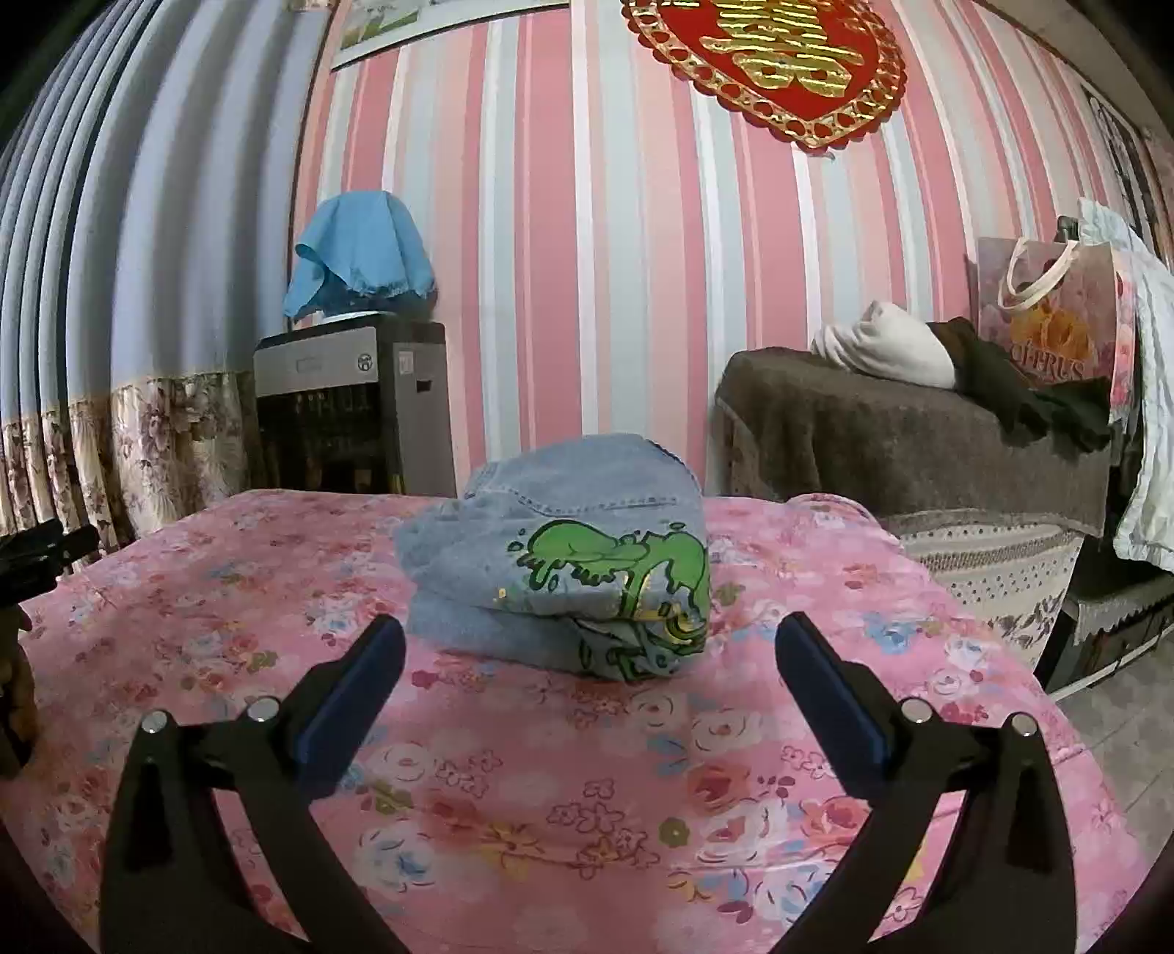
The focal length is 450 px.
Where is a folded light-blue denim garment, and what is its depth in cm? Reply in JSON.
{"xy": [566, 565], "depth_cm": 25.2}
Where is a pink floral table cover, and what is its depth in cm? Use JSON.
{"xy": [514, 793], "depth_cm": 16.8}
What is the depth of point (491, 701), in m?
0.233
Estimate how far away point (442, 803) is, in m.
0.158
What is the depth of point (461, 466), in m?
1.127
